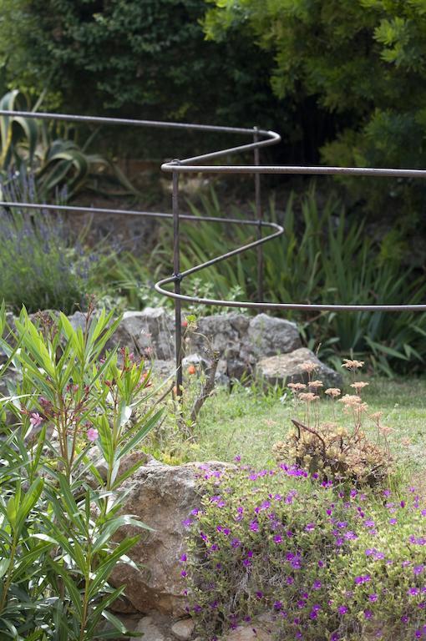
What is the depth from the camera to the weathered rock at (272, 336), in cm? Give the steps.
Edge pixels: (244, 340), (301, 340)
Actual size parallel to the image plane ≈ 34.1 cm
Size in the image = 301 - 244 = 57 px
Focal length ≈ 920 px
Distance from the camera = focal length * actual size / size in the image = 920 * 34.1 / 57 = 550.4 cm
